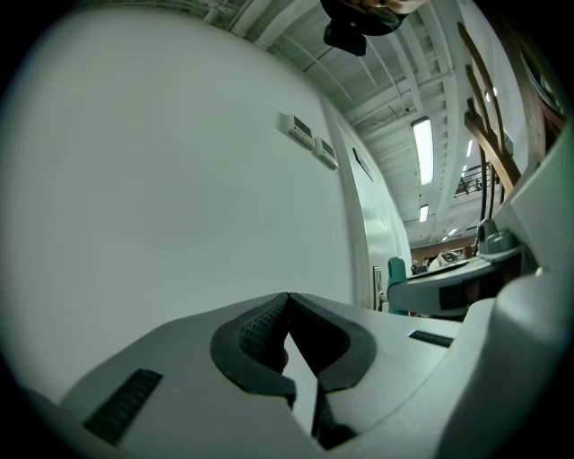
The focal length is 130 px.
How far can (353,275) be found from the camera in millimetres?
336

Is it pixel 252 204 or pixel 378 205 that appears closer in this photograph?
pixel 252 204

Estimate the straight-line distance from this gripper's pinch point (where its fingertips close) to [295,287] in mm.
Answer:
96

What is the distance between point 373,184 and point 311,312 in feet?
3.584

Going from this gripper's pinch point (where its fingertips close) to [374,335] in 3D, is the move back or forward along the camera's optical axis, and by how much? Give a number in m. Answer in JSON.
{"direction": "back", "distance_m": 0.063}

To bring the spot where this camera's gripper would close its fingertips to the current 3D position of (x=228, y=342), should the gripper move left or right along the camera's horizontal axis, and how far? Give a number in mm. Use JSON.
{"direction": "left", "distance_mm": 34}

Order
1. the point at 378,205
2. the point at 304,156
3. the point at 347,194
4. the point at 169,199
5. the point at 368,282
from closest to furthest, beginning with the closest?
the point at 169,199, the point at 304,156, the point at 368,282, the point at 347,194, the point at 378,205

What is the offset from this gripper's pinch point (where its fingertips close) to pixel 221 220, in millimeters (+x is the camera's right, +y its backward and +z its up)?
(-86, -40, 64)

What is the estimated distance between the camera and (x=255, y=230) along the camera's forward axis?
17.7 centimetres

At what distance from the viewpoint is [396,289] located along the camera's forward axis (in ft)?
0.398

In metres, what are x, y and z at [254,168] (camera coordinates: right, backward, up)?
(-0.052, -0.198, 0.094)

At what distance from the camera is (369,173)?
892 mm

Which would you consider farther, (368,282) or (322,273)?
(368,282)

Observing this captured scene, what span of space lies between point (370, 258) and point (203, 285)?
1.826 feet

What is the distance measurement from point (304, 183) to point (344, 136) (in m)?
0.728

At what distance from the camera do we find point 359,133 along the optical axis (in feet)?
4.307

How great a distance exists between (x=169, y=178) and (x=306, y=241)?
21.8cm

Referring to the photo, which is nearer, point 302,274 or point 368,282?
point 302,274

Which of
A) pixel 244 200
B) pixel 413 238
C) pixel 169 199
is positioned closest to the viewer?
pixel 169 199

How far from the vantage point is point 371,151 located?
1630 millimetres

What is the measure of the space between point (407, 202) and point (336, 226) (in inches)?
145.00

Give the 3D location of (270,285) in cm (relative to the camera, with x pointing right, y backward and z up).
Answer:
(-2.3, -17.2, -7.6)

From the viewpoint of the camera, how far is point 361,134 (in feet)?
4.237

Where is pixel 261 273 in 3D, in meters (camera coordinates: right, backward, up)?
(-0.033, -0.168, -0.058)

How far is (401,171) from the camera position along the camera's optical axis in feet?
6.100

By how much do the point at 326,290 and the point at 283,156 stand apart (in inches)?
11.01

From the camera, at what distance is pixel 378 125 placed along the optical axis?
43.61 inches
